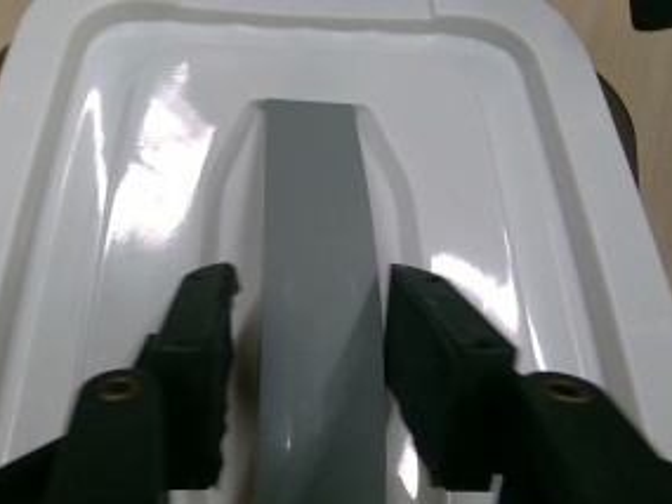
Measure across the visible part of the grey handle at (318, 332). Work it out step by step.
True size ~ 2.2 cm
Edges: (263, 332), (384, 334)
Size in the image = sqrt((384 - 263)**2 + (334 - 332)**2) = 121 px
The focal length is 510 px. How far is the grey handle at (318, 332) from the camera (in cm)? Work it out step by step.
Distance from the camera = focal length * true size / size in the image = 510 * 2.2 / 121 = 9.3 cm
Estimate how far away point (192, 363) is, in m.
0.072
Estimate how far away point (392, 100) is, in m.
0.144
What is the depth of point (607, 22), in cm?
36.0
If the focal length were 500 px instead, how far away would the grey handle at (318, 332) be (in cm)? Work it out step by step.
Distance from the camera = focal length * true size / size in the image = 500 * 2.2 / 121 = 9.1 cm
